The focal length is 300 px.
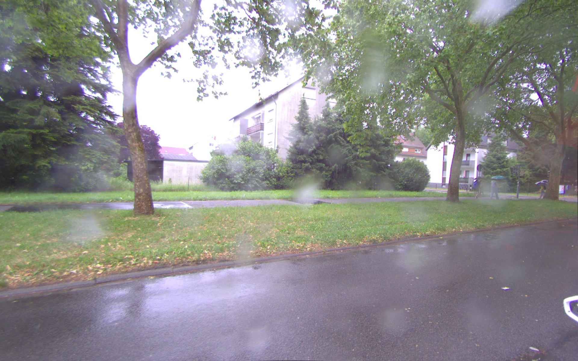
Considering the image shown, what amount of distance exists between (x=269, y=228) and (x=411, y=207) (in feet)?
24.5

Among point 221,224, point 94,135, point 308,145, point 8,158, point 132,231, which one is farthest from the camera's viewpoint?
point 308,145

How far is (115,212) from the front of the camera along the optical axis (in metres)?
7.76

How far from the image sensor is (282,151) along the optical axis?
34.4 metres

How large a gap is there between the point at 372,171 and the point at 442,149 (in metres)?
29.5

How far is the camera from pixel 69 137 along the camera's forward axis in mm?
17742

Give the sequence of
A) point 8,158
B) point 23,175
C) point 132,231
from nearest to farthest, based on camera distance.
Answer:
point 132,231
point 8,158
point 23,175

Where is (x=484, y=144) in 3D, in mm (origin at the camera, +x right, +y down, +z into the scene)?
(32523, -6151, 49901)

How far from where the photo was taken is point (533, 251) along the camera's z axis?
629cm

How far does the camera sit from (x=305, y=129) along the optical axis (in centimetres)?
3002

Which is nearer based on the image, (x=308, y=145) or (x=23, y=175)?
(x=23, y=175)

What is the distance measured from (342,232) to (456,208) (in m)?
8.05

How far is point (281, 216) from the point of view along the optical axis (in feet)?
28.8

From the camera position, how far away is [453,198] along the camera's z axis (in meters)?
16.0

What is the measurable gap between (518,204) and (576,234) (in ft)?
28.1

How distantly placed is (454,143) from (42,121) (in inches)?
904

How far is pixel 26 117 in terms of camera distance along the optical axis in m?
16.1

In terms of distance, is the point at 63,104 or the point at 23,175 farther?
the point at 23,175

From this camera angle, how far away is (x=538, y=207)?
14.7 meters

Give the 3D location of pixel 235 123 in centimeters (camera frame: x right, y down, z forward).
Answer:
(-918, -945, 4925)

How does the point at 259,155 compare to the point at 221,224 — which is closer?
the point at 221,224

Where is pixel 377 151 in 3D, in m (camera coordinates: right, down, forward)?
(9.99, -3.50, 34.39)

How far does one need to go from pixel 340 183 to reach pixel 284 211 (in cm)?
2254
